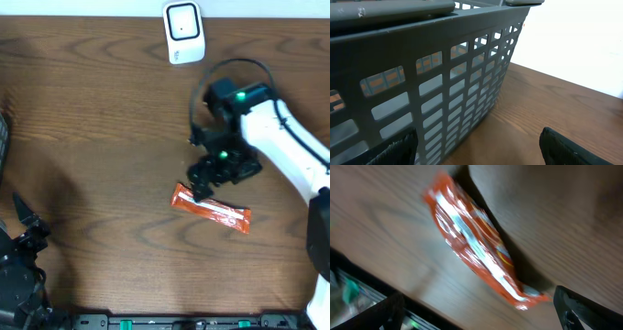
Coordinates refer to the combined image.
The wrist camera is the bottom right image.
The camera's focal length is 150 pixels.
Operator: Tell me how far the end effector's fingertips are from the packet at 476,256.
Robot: 5.9 centimeters.
